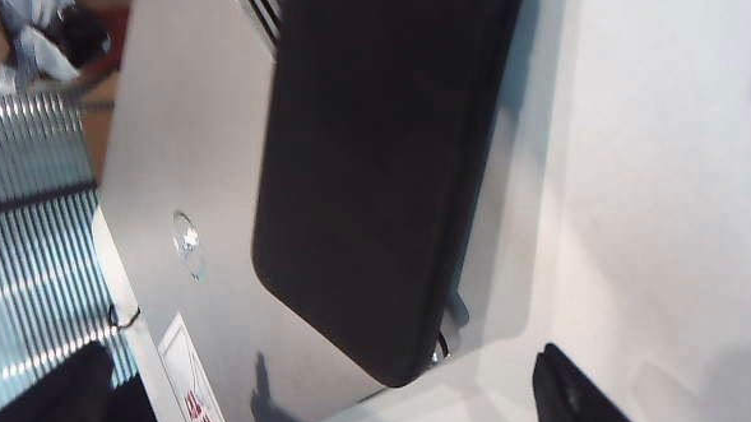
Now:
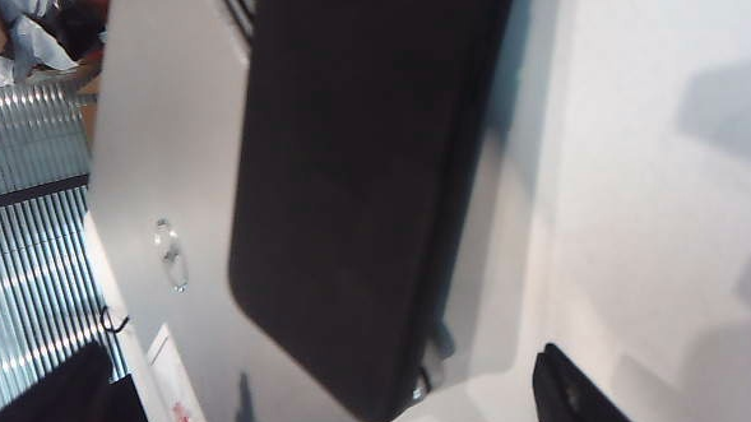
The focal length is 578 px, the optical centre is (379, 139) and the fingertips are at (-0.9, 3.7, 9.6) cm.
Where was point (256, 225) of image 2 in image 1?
[282, 205]
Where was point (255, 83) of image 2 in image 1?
[282, 73]
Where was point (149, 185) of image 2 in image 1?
[168, 179]
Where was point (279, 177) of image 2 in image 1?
[305, 159]
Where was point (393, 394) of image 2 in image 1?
[414, 352]
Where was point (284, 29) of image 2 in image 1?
[311, 23]
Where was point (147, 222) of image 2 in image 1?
[164, 215]
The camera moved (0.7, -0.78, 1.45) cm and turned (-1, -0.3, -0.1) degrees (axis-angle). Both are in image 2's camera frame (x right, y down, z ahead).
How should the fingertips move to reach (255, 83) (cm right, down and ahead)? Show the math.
Same point in image 1: (282, 73)
Lens distortion: small
With the camera's turn undone = (282, 73) rotated by (1, 0.3, 0.1) degrees = (285, 63)
Disparity in x = 285 - 255 = 30 px
Pixels from centre = 285 - 379 = -94 px
Depth = (focal length * move right - pixels from centre * move ahead) / disparity = (578 * 0.7 - (-94) * 1.45) / 30 = (404.6 - (-136.3)) / 30 = 540.9 / 30 = 18.0 cm
Right of the camera = (x - centre x) * depth / focal length = (255 - 379) * 18.0 / 578 = -3.9 cm
Down from the camera = (y - centre y) * depth / focal length = (83 - 139) * 18.0 / 578 = -1.7 cm
Offset = (right, down, depth) - fingertips = (-3.9, -1.7, 18.0) - (-0.9, 3.7, 9.6) = (-3.0, -5.4, 8.4) cm
If I closed now, would that point be between the fingertips? no
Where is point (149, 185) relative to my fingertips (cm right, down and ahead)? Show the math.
Same point in image 1: (168, 179)
Lens distortion: small
With the camera's turn undone = (168, 179) rotated by (1, 0.3, 0.1) degrees = (172, 168)
Disparity in x = 172 - 149 = 23 px
Pixels from centre = 172 - 379 = -207 px
Depth = (focal length * move right - pixels from centre * move ahead) / disparity = (578 * 0.7 - (-207) * 1.45) / 23 = (404.6 - (-300.15)) / 23 = 704.75 / 23 = 30.6 cm
Right of the camera = (x - centre x) * depth / focal length = (149 - 379) * 30.6 / 578 = -12.2 cm
Down from the camera = (y - centre y) * depth / focal length = (185 - 139) * 30.6 / 578 = 2.4 cm
Offset = (right, down, depth) - fingertips = (-12.2, 2.4, 30.6) - (-0.9, 3.7, 9.6) = (-11.3, -1.3, 21.0) cm
If I closed now, would that point be between the fingertips? no
